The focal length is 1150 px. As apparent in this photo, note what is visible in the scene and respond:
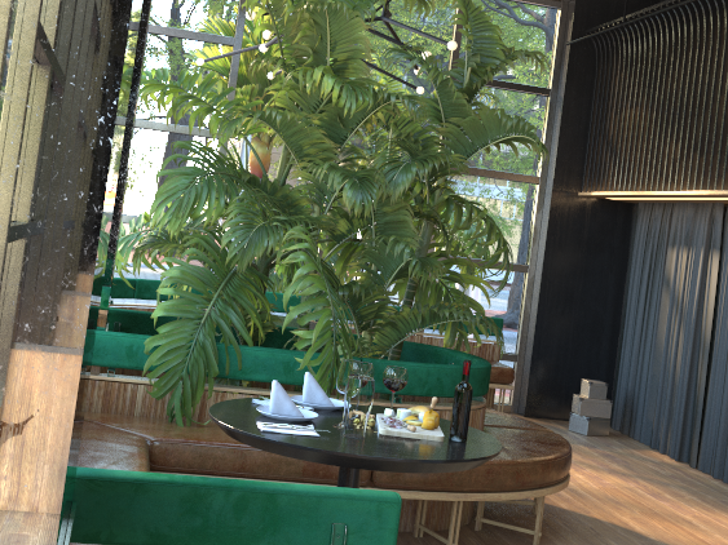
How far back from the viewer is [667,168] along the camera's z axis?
28.5 ft

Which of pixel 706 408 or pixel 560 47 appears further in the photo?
pixel 560 47

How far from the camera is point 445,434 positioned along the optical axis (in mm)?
4400

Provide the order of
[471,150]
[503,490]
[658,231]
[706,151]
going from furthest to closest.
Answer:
[658,231]
[706,151]
[471,150]
[503,490]

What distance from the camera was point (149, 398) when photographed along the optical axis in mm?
5556

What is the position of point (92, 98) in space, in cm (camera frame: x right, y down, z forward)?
(-39, -25, 165)

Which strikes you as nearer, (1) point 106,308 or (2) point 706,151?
(1) point 106,308

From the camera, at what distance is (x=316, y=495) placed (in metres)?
2.82

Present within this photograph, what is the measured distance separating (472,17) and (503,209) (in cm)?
392

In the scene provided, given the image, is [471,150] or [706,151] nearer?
[471,150]

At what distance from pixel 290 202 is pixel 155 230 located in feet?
3.87

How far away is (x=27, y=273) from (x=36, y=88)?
10.4 inches

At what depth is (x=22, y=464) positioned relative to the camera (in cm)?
167

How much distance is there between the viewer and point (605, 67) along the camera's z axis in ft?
32.9

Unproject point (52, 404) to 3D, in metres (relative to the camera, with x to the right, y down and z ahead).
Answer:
(-0.44, 0.19, 1.67)

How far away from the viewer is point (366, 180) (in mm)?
6121

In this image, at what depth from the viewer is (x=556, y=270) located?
10.3 metres

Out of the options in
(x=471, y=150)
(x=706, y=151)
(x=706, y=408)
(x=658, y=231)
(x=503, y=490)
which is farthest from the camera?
(x=658, y=231)

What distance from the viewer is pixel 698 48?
27.4ft

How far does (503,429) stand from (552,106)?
15.3 ft

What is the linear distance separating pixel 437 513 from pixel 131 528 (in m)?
3.42

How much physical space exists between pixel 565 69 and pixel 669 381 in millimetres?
2955

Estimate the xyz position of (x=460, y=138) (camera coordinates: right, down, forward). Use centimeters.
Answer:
(55, -76, 647)
